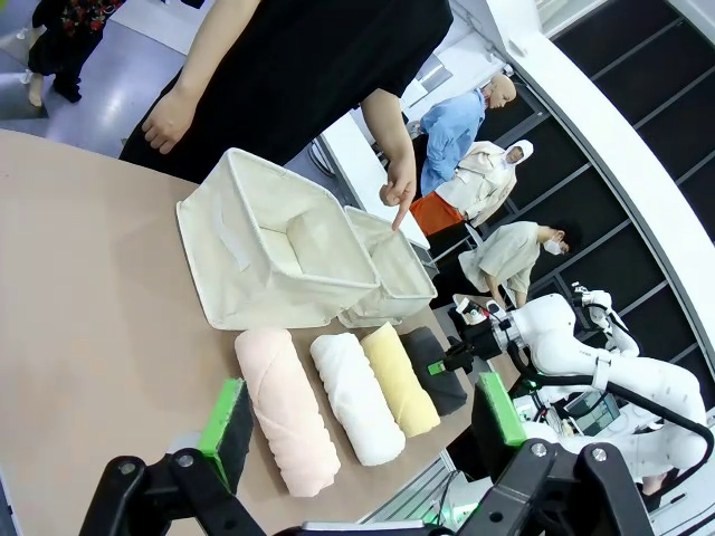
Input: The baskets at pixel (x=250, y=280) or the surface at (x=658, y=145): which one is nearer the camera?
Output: It looks like the baskets at pixel (x=250, y=280) is nearer.
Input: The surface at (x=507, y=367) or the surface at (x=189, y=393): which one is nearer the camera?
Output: It looks like the surface at (x=189, y=393) is nearer.
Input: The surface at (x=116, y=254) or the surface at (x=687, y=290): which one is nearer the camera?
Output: It looks like the surface at (x=116, y=254) is nearer.
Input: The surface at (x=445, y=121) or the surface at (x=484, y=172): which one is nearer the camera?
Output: It looks like the surface at (x=445, y=121) is nearer.
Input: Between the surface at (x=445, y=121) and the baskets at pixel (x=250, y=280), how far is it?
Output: Around 165 cm.
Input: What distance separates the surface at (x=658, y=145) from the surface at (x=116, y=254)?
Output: It's about 448 cm.
